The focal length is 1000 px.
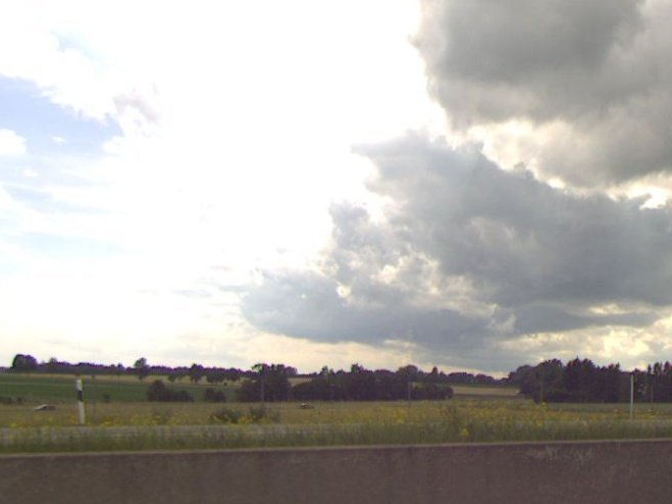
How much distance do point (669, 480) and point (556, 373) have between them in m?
0.63

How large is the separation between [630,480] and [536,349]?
87 cm

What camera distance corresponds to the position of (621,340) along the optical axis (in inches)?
194

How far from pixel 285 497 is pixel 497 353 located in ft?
8.09

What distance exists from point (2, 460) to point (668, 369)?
12.1 ft

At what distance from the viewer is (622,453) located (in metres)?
3.57

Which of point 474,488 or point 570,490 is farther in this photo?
point 474,488

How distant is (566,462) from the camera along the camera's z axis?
3.53 meters

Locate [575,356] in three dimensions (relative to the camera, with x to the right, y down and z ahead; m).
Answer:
(1.03, 0.43, 4.20)

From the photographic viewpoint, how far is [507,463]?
365 centimetres

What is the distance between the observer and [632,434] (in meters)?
3.74

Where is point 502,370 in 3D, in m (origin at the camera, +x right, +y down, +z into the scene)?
(0.74, 0.51, 4.39)

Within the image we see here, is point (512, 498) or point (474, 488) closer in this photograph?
point (512, 498)

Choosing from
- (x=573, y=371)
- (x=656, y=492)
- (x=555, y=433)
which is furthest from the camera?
(x=573, y=371)

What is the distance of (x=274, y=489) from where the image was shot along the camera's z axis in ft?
20.3

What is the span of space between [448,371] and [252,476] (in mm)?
2345

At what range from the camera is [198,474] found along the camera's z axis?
608 centimetres

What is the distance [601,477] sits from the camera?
346cm

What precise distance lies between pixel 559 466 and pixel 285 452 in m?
2.99

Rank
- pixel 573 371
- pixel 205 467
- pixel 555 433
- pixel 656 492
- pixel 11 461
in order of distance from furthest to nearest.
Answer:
pixel 205 467 → pixel 11 461 → pixel 573 371 → pixel 555 433 → pixel 656 492

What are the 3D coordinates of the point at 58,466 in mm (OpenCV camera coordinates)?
(-1545, 1165, 5755)

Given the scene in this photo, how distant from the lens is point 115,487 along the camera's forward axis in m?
5.88

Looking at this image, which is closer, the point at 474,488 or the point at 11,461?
the point at 474,488
